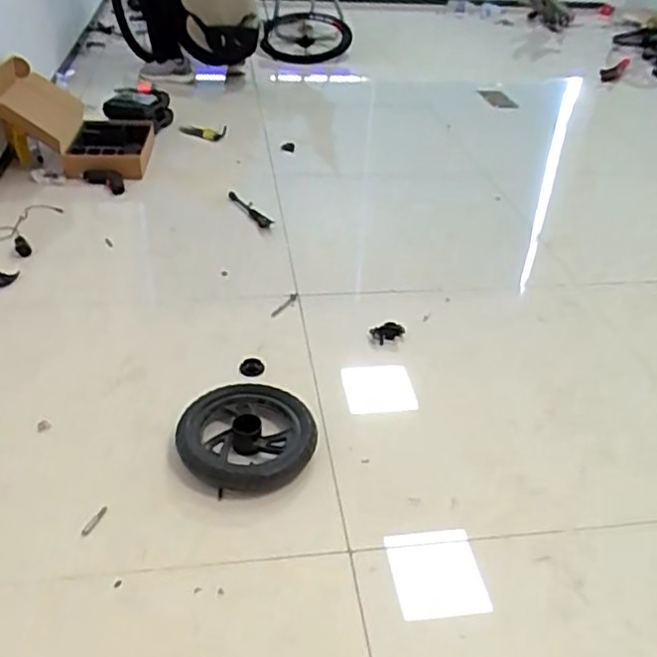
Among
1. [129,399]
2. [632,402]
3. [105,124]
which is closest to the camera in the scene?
[129,399]

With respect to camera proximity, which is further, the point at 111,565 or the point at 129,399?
the point at 129,399

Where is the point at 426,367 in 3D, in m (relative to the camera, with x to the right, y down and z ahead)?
(0.253, 0.101, 1.728)

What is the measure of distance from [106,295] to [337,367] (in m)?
0.729

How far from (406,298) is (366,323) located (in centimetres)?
13.7

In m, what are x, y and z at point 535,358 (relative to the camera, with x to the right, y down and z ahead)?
(0.524, 0.077, 1.690)

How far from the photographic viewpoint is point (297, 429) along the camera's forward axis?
52.66 inches

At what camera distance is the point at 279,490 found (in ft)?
4.028

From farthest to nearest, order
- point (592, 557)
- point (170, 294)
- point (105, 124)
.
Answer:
point (105, 124) > point (170, 294) > point (592, 557)

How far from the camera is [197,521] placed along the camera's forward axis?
3.869 ft

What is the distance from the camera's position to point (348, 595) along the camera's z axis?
1.090 m

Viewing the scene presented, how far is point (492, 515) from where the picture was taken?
1300 mm

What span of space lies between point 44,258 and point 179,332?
0.441 metres

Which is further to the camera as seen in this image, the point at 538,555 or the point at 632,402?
the point at 632,402

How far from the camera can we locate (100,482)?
122.9 centimetres

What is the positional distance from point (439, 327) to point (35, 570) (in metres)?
1.123

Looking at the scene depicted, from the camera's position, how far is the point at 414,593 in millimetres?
1087

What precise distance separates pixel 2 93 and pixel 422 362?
1.542m

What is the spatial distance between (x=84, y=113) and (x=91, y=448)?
1571 millimetres

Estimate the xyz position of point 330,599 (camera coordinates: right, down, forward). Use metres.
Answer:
(0.004, 0.440, 1.082)

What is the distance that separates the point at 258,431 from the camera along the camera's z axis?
1310 millimetres

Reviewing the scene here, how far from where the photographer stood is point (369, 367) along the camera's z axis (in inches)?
79.94

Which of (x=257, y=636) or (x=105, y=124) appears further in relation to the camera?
(x=105, y=124)
